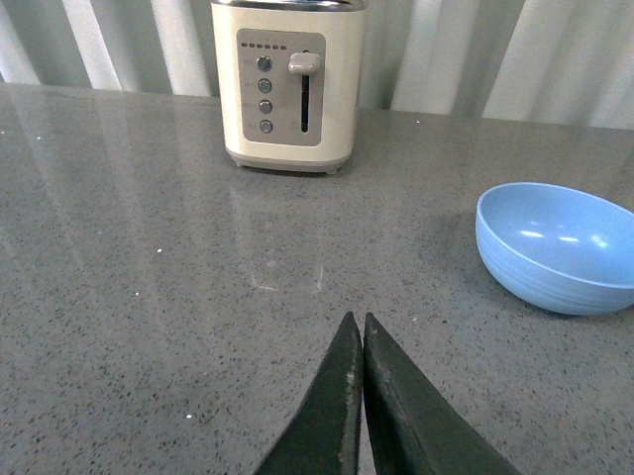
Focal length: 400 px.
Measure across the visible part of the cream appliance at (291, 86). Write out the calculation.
Actual span ≈ 14.0 cm
Edges: (220, 86), (357, 86)
Span in the image = 357 - 220 = 137 px
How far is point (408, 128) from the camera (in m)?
0.618
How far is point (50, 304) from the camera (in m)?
0.282
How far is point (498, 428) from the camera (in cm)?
21.8
